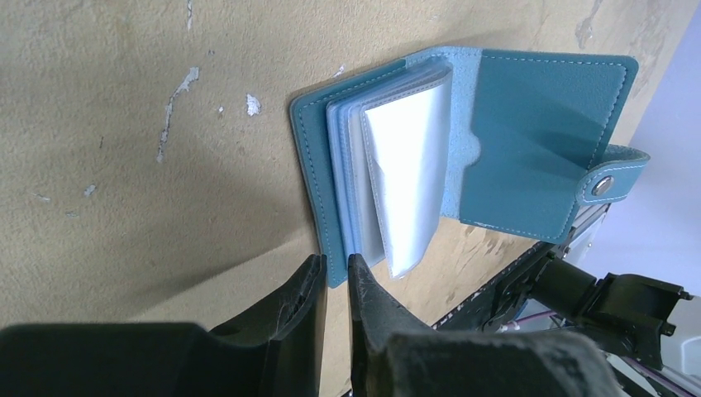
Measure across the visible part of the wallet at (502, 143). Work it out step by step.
Physical span: about 13.0 cm
Edges: (306, 185), (616, 119)
Span in the image = sqrt((616 - 306)^2 + (185 - 119)^2) = 317 px
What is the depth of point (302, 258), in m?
0.17
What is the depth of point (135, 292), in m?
0.12
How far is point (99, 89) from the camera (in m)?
0.09
